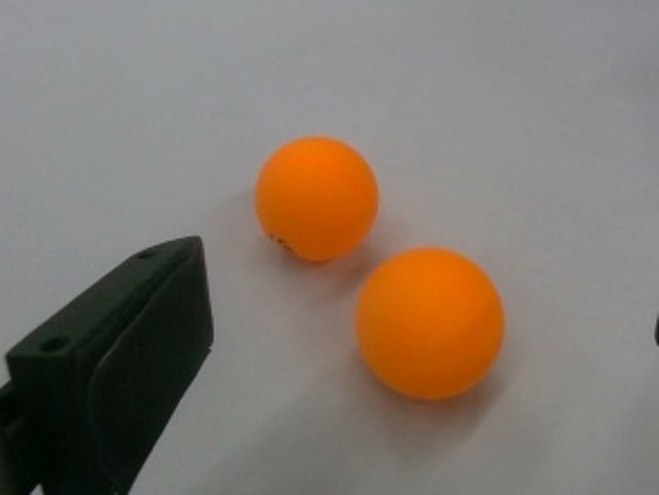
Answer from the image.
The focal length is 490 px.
A grasp on the orange ball at (430,311) requires a jaw opening of about 3.7 cm.
